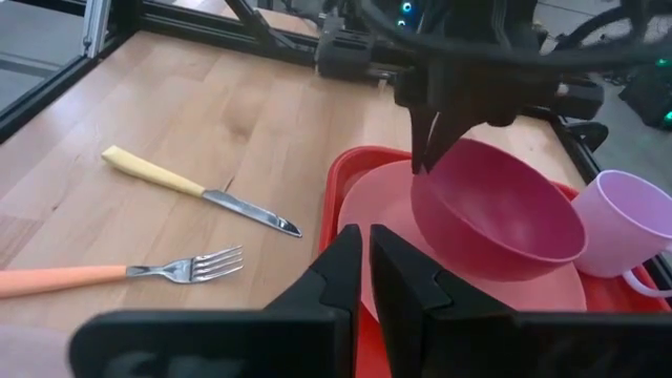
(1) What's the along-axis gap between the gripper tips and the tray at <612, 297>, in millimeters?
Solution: 198
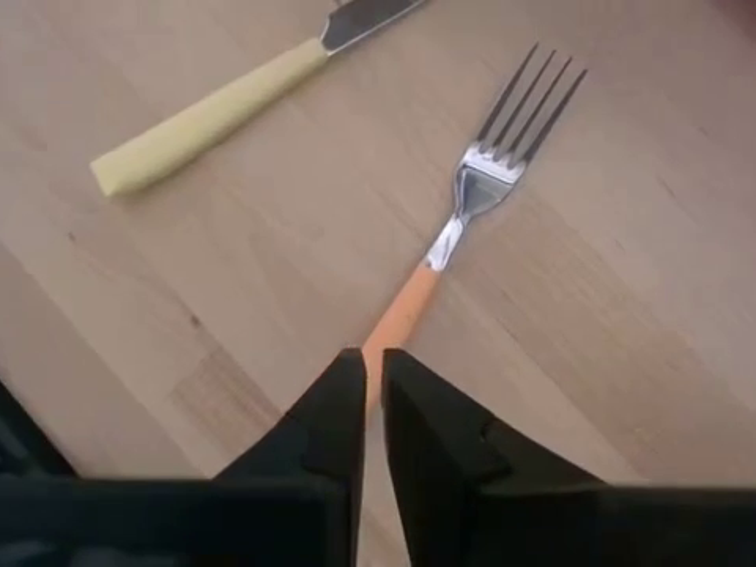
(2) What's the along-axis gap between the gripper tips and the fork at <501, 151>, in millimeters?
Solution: 114
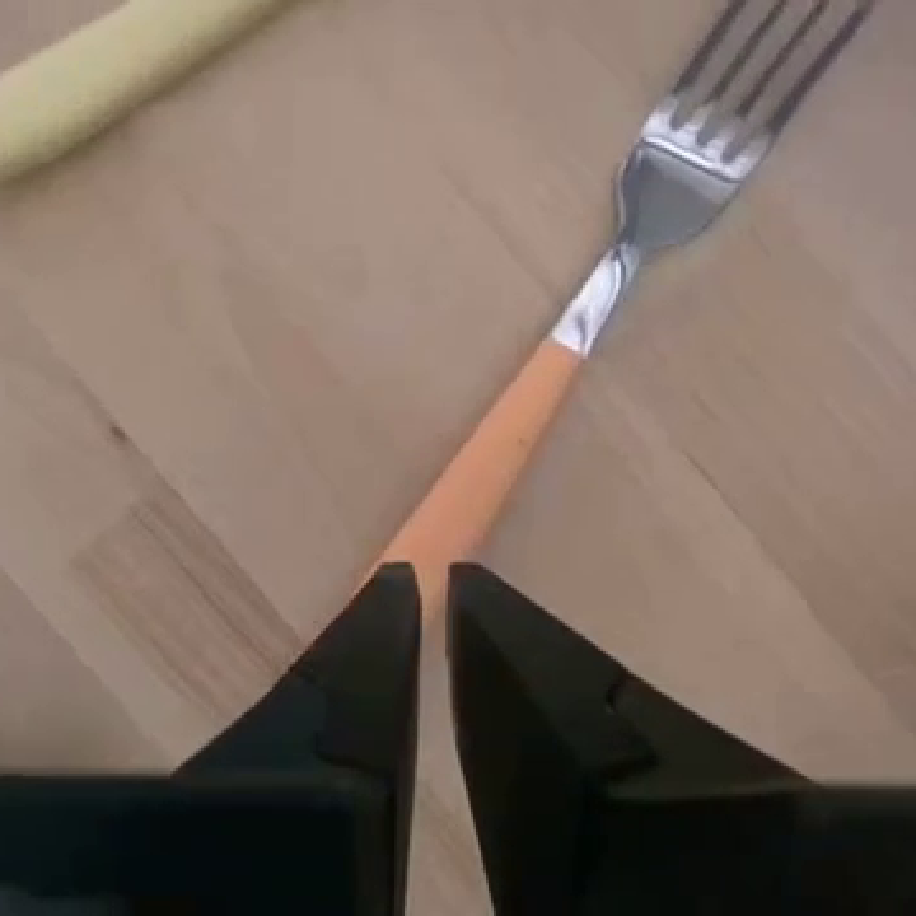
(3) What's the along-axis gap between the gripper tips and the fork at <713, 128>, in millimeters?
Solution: 87
